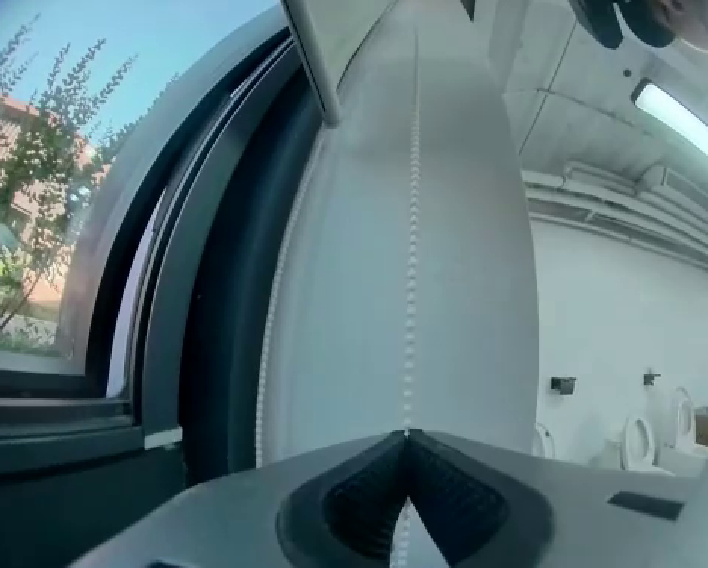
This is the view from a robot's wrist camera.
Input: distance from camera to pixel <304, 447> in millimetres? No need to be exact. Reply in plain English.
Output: Approximately 158mm.
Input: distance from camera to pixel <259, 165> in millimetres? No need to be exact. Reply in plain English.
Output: Approximately 213mm.
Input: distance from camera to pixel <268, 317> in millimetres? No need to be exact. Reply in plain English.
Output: Approximately 197mm.
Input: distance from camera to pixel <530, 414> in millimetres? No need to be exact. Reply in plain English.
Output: Approximately 117mm.
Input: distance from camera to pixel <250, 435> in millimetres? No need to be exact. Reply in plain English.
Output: Approximately 159mm.
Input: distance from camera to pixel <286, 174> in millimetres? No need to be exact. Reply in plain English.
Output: Approximately 214mm.
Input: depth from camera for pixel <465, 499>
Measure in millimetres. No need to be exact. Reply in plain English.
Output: Close to 50mm.
